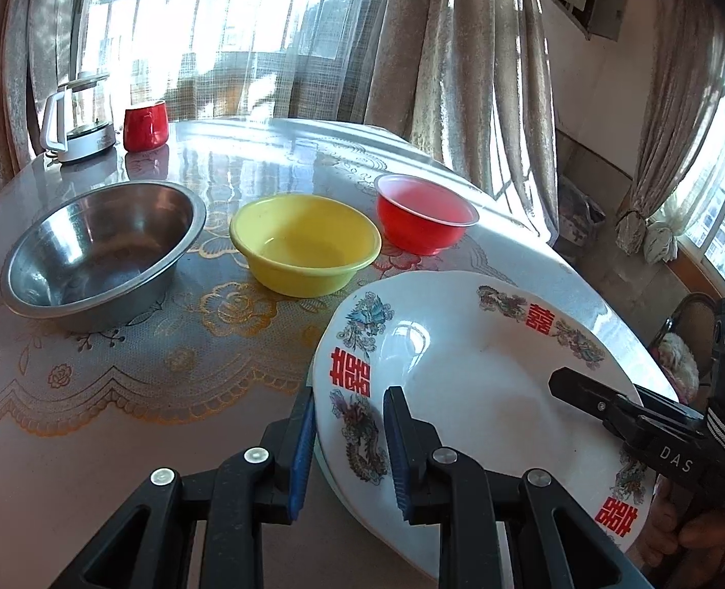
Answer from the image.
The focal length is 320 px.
Prompt: How far is point <528, 442> from where the picture was taken in inches? Round it.
Response: The depth is 6 inches.

Prompt: Point <106, 180> — depth in inches? Round it.
Response: Roughly 13 inches from the viewpoint.

Prompt: Can you estimate how far point <525, 279> is from point <598, 425> in inches? Round it.
Response: roughly 9 inches

Prompt: Is point <328, 115> nearer to the camera than point <525, 279>, or the other way round?
Response: It looks like point <525, 279> is nearer.

